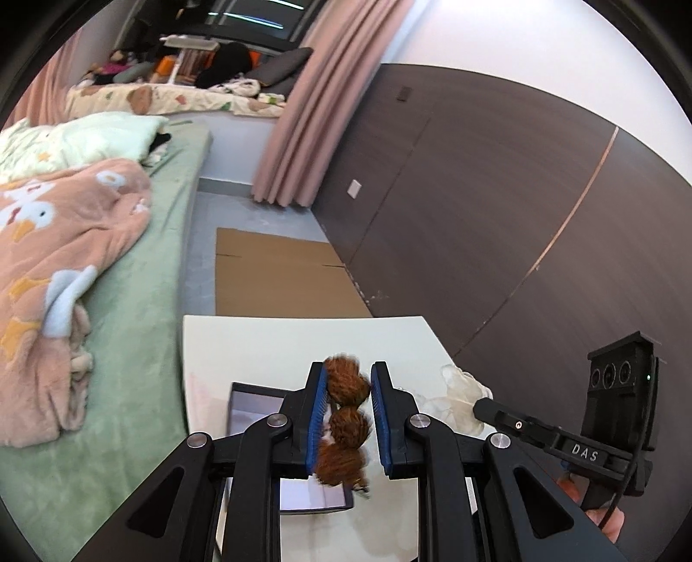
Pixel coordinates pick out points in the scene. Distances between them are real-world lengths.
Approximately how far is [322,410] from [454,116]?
1160 mm

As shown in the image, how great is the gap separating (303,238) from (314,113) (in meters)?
0.757

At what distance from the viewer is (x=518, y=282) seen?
0.671 m

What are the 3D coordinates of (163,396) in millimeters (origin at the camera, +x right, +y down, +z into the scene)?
(-198, 103, 222)

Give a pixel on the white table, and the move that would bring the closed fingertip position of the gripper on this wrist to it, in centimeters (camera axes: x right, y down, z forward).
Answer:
(268, 342), offset (-10.5, 2.1, 20.9)

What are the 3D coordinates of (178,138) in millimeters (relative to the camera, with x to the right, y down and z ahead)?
(-694, -661, 776)

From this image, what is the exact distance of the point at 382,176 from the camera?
1200mm

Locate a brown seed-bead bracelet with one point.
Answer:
(344,426)

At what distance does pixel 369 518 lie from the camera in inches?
8.37

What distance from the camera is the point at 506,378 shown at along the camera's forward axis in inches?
26.75

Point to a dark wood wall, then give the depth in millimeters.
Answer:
(498, 216), 725 millimeters

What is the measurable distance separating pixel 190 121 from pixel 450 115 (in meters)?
1.307

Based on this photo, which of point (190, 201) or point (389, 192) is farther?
point (389, 192)

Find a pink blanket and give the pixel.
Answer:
(56, 260)

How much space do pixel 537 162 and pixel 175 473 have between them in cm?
95.1

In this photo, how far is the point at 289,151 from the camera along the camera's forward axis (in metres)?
1.345

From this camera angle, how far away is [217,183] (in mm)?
1433

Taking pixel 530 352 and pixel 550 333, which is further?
pixel 530 352

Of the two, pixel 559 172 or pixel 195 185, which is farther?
pixel 195 185

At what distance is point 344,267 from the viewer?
1434mm

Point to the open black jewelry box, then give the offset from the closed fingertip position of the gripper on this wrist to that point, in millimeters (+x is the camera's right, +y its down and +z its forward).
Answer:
(255, 411), offset (-87, 70, 95)

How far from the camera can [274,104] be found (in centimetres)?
121.8
